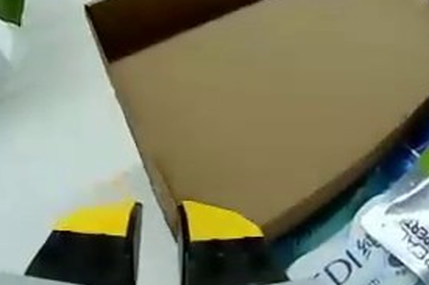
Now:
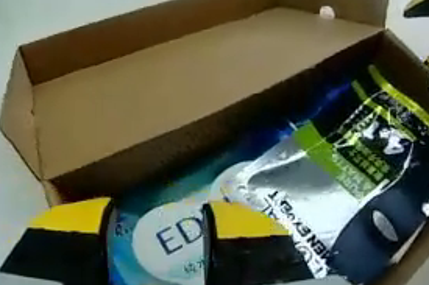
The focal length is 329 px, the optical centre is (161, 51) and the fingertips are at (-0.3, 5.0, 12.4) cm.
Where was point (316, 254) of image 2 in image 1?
out of view
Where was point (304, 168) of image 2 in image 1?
out of view
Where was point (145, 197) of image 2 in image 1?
[292, 246]
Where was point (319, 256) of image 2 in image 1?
out of view
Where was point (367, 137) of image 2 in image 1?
out of view
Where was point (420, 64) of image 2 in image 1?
out of view
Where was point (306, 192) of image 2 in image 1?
out of view
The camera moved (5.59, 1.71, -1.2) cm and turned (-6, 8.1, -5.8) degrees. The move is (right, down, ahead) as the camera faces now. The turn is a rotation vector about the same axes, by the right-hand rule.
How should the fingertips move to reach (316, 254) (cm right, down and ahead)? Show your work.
Same point in image 1: out of view, so can't triangulate
Depth by eye: about 15.5 cm
Right of the camera: about 9.4 cm
Down from the camera: about 12.3 cm
From the fingertips = (right, down, depth) - fingertips = (9.4, 12.3, 15.5) - (-0.3, 5.0, 12.4) = (9.7, 7.3, 3.1) cm
Between the fingers? no
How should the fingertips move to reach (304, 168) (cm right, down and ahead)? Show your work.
Same point in image 1: out of view, so can't triangulate
Depth by eye: about 20.0 cm
Right of the camera: about 9.9 cm
Down from the camera: about 8.1 cm
From the fingertips = (right, down, depth) - fingertips = (9.9, 8.1, 20.0) - (-0.3, 5.0, 12.4) = (10.2, 3.1, 7.6) cm
Between the fingers? no
